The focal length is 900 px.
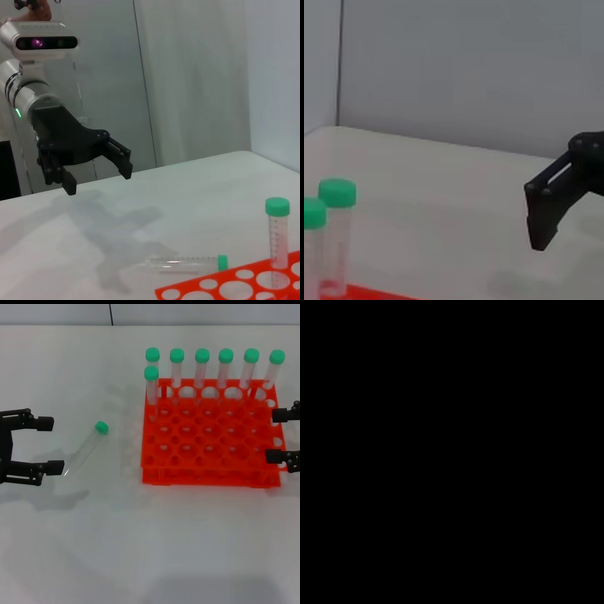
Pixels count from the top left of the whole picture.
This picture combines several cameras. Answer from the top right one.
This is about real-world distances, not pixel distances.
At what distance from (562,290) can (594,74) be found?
32.2cm

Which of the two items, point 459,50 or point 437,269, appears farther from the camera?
point 459,50

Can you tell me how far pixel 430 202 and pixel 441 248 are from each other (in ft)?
0.328

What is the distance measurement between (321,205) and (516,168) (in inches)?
19.07

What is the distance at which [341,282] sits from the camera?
19.48 inches

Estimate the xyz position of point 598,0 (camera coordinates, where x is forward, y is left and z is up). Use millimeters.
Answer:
(901, -138, 142)

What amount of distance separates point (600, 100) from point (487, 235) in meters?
0.249

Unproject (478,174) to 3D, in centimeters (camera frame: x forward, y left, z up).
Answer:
(89.0, -2.4, -2.4)

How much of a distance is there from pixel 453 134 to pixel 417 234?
0.261 meters

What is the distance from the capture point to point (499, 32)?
93.2 centimetres

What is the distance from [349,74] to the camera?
3.230 feet

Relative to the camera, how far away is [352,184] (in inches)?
19.21

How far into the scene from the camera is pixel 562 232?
766mm

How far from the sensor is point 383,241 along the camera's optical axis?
706 mm

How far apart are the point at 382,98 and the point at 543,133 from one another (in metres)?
0.178

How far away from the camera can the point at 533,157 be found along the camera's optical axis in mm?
954

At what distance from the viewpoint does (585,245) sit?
742 mm

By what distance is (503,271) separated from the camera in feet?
2.224

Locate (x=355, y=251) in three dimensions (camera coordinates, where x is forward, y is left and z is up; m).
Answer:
(0.681, 0.075, -0.077)

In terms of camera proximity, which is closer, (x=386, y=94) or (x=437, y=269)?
(x=437, y=269)
